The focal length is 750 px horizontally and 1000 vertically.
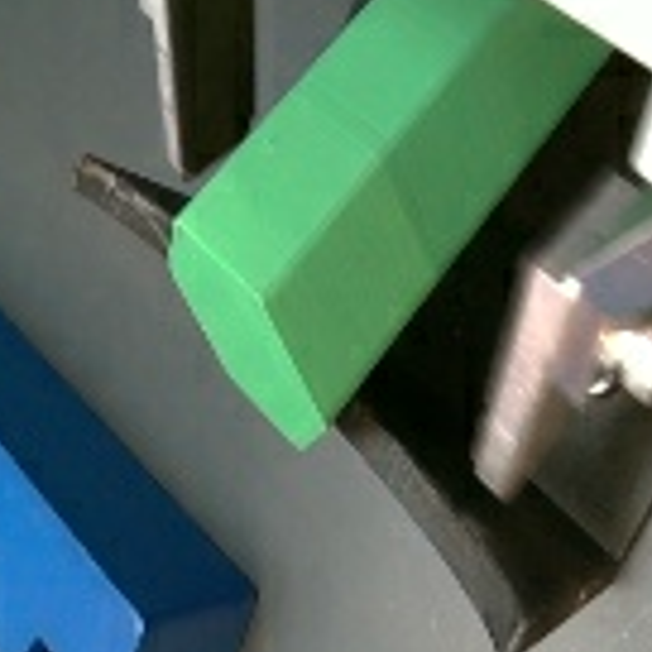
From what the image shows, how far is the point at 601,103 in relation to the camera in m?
0.178

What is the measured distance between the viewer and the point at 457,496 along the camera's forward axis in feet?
0.456

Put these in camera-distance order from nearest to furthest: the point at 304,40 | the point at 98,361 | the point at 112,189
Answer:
the point at 112,189 < the point at 304,40 < the point at 98,361

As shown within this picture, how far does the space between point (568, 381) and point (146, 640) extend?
0.121 metres

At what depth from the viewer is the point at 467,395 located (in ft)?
0.617

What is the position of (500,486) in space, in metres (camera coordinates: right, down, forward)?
(0.030, 0.021, 0.129)

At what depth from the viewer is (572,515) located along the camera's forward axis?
6.79 inches

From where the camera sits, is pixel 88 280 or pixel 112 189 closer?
pixel 112 189

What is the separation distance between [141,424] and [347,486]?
0.082m

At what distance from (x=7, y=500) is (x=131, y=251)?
81 millimetres

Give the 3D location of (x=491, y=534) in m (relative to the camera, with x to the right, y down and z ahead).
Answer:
(0.029, 0.028, 0.133)

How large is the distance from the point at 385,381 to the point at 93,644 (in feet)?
0.308

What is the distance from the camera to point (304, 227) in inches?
4.75

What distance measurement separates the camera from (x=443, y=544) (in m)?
0.130

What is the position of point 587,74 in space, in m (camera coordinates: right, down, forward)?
(0.050, -0.036, 0.151)

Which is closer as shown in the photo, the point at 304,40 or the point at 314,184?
the point at 314,184

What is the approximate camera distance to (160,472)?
24.9 cm

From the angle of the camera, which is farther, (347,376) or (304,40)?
(304,40)

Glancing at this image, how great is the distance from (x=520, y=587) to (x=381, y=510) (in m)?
0.089

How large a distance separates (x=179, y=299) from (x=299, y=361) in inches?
5.42

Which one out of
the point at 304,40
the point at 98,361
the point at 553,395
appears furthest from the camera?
the point at 98,361

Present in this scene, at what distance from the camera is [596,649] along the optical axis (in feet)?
0.570

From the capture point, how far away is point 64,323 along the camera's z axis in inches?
11.02
